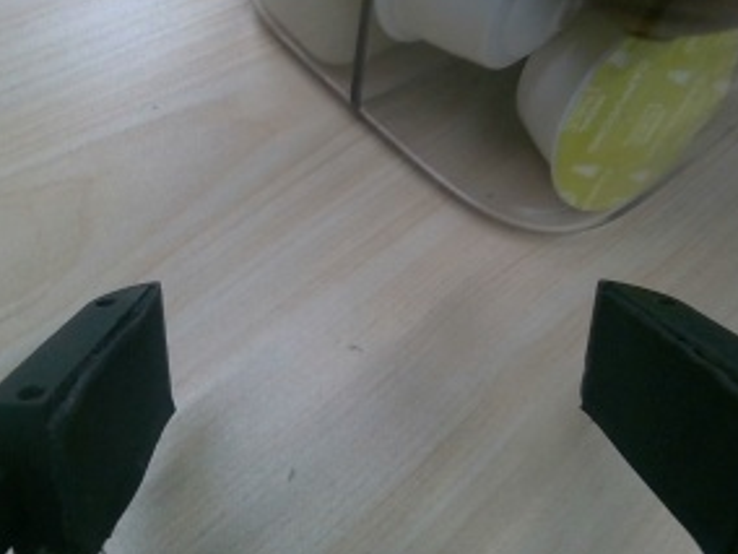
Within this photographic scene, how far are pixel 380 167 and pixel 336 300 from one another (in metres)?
0.045

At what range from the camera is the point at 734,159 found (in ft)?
0.609

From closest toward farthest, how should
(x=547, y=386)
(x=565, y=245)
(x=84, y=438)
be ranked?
(x=84, y=438) < (x=547, y=386) < (x=565, y=245)

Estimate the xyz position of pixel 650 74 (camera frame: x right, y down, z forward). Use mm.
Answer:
(60, -43, 125)

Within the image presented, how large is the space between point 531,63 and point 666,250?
67 mm

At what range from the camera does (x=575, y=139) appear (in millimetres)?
135

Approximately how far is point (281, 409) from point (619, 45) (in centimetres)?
10.4

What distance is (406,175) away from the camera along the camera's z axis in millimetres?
162

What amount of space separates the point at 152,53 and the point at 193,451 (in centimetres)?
12.4

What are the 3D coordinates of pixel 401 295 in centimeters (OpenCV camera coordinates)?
(0.8, 0.5, 14.2)

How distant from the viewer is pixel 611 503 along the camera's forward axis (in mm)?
125

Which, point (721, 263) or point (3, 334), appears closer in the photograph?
point (3, 334)

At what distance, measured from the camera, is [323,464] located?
0.119 metres

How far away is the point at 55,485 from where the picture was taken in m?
0.063

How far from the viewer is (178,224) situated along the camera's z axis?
0.142 m

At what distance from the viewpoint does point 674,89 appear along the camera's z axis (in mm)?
130

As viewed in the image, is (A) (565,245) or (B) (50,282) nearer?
(B) (50,282)

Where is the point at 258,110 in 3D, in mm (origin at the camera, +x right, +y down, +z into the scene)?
(-33, -50, 166)

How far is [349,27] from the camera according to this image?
144 mm

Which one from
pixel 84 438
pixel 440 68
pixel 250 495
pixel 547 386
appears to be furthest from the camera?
pixel 440 68

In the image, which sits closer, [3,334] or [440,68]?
[3,334]

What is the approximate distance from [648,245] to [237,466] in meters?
0.124

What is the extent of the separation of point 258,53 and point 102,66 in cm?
4.8
